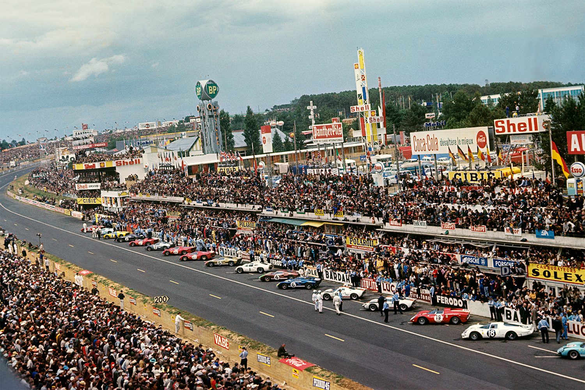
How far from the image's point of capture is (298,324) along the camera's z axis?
3478cm

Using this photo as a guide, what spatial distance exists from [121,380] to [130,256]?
134ft

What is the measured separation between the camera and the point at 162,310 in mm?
37812

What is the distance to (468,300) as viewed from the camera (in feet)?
109

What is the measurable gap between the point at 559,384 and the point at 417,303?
47.3 ft

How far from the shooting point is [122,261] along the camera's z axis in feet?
193

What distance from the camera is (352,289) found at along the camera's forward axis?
3947 centimetres

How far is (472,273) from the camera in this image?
34750mm

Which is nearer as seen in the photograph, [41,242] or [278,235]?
[278,235]

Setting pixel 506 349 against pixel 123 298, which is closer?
pixel 506 349

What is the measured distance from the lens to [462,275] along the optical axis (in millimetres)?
34906

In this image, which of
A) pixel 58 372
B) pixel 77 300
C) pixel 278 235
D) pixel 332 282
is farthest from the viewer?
pixel 278 235

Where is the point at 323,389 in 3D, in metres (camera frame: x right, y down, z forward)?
(1.36, 8.53, 23.17)

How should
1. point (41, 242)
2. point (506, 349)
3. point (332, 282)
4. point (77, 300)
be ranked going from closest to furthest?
point (506, 349) → point (77, 300) → point (332, 282) → point (41, 242)

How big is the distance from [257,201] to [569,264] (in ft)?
121

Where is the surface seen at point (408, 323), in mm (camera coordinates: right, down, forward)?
(7328, 8089, 33188)

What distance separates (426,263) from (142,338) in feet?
67.0

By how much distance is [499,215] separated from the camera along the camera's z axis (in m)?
37.0

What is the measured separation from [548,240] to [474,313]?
6.68 meters

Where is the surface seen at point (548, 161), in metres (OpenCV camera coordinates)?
(24.19, -3.19, 49.81)

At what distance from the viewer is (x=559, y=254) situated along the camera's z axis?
33.0 m

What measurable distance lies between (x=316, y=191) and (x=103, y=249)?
29.3m

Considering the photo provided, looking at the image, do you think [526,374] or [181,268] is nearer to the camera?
[526,374]
